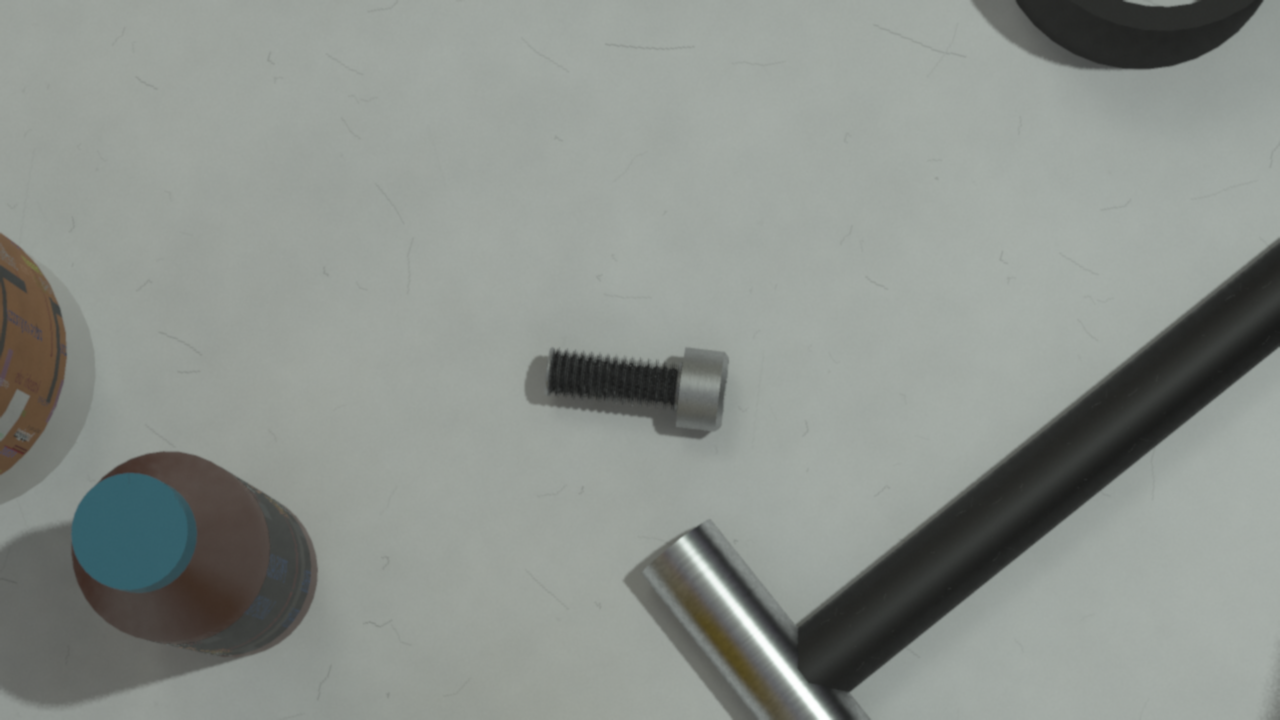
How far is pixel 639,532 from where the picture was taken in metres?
0.885m
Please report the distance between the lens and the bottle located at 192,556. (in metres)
0.747m
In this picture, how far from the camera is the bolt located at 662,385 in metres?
0.873m
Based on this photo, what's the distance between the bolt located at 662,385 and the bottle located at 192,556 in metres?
0.182m
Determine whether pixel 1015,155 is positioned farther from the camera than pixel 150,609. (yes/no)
Yes
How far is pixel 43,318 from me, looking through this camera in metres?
0.830m
